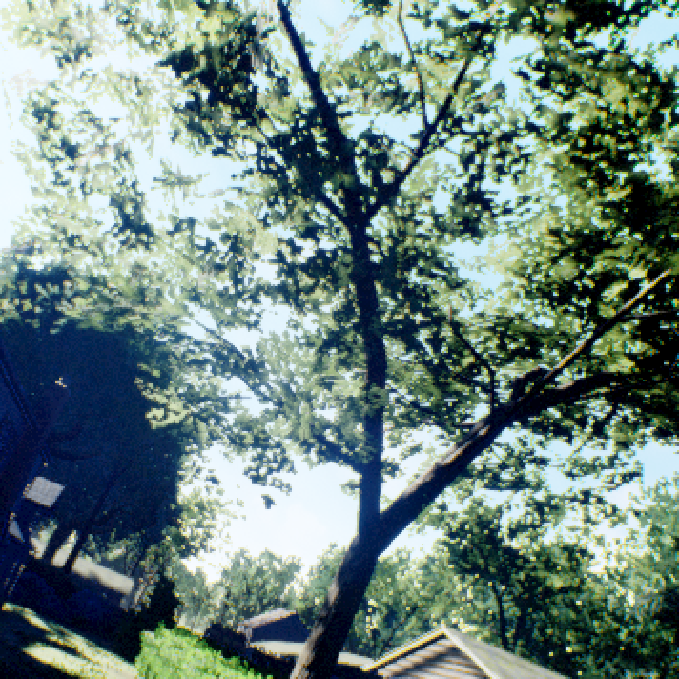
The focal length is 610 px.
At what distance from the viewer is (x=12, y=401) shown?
17013 millimetres

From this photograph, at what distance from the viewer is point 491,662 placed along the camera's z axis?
20.6 m

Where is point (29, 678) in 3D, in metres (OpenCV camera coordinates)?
(-8.56, 9.40, 15.13)

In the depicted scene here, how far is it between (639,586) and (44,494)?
64.9 m

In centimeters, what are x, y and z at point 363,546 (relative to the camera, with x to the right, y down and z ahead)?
(30, 290, 840)

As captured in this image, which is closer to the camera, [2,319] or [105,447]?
[2,319]

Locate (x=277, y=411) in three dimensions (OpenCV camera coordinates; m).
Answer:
(-0.96, 1.10, 9.10)

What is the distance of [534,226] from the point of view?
5.99 m

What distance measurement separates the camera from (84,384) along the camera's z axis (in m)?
53.4

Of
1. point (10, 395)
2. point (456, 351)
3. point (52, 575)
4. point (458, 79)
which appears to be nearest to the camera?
point (458, 79)

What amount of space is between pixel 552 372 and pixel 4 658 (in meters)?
17.6

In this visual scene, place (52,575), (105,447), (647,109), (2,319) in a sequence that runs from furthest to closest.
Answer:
(105,447)
(2,319)
(52,575)
(647,109)

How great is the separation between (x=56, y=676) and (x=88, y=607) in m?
28.5

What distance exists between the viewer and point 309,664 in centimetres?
761

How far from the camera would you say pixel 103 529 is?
73.4 metres

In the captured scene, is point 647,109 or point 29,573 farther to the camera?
point 29,573

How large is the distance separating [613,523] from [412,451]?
40.3 metres

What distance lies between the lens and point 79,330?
167 feet

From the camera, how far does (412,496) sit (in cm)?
888

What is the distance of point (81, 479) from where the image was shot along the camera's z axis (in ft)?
216

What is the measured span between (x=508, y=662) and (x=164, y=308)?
2008 cm

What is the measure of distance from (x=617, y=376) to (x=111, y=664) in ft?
88.7

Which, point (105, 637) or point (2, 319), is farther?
point (2, 319)
